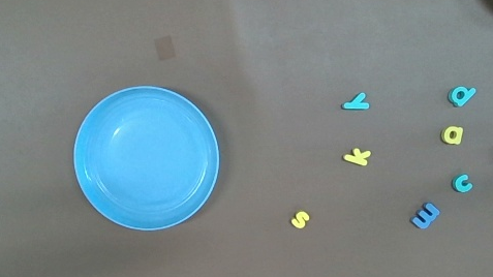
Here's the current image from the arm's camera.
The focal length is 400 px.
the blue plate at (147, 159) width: 199 mm.
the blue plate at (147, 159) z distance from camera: 563 mm.
